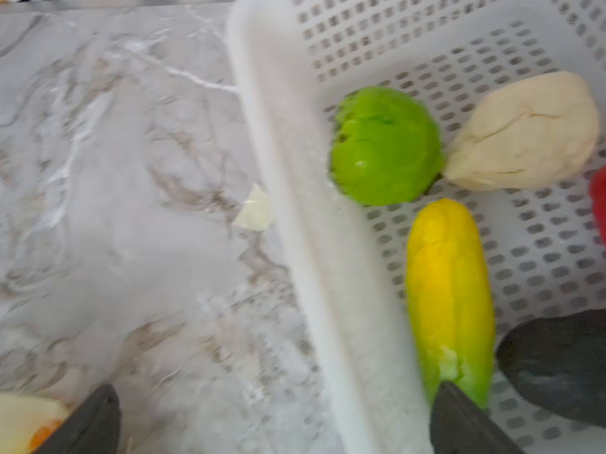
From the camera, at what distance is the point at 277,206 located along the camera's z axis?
0.654 ft

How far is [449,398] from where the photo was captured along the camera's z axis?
93mm

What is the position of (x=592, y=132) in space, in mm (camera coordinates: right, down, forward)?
(161, -51, 219)

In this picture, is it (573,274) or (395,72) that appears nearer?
(573,274)

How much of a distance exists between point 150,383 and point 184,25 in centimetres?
32.6

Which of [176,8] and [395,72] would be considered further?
[176,8]

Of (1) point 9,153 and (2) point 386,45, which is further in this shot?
(1) point 9,153

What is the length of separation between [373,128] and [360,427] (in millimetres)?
150

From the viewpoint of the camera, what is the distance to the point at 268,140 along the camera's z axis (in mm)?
209

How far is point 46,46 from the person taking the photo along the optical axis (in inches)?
16.44

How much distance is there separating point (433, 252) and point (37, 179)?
0.39m

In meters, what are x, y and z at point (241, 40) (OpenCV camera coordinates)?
(-0.040, -0.113, 0.231)

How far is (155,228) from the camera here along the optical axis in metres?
0.33

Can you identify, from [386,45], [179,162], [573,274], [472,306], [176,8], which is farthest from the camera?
[176,8]

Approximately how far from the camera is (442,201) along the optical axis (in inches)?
9.09

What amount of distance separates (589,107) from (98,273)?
0.38m

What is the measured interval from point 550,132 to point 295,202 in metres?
0.15

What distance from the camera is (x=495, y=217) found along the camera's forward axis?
0.27m

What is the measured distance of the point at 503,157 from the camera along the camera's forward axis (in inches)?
9.16

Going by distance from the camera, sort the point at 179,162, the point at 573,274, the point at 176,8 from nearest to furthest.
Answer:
the point at 573,274, the point at 179,162, the point at 176,8

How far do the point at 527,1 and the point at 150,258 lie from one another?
367mm

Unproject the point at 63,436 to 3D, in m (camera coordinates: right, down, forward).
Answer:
(-0.047, 0.038, 0.076)

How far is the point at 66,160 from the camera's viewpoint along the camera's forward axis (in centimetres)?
37.3
